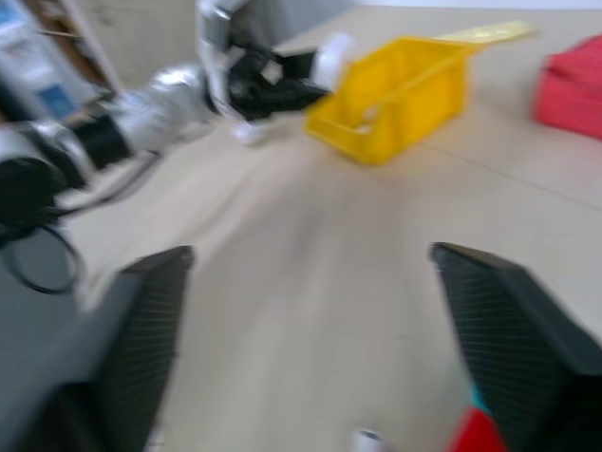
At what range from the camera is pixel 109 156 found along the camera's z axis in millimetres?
346

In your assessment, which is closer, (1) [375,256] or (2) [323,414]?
(2) [323,414]

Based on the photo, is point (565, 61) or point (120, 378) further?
point (565, 61)

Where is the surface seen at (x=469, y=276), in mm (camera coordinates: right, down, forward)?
(38, 11, 84)

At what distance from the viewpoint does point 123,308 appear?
0.067 metres

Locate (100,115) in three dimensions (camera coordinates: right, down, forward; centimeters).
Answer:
(-18.8, -10.4, 34.7)

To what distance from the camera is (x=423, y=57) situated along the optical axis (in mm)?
491

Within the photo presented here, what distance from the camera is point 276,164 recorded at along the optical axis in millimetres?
490

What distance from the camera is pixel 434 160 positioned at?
41.3 cm

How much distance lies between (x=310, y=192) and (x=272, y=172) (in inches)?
3.01

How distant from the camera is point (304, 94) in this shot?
1.077ft

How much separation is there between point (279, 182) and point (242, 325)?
0.645 ft

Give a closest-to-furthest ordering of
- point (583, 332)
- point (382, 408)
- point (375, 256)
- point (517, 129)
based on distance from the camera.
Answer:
point (583, 332) < point (382, 408) < point (375, 256) < point (517, 129)

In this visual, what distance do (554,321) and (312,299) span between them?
0.852 ft

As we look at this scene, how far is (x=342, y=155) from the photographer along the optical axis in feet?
1.527

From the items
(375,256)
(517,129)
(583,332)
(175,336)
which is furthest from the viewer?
(517,129)

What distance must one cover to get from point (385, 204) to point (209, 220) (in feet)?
0.663

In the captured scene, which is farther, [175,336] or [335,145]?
[335,145]

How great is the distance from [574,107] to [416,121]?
0.154 m

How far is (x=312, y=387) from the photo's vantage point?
0.856ft

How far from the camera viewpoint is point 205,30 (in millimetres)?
322

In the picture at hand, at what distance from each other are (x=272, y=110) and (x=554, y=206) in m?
0.261

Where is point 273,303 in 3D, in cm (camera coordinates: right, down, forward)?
(-2.4, 6.7, 32.5)
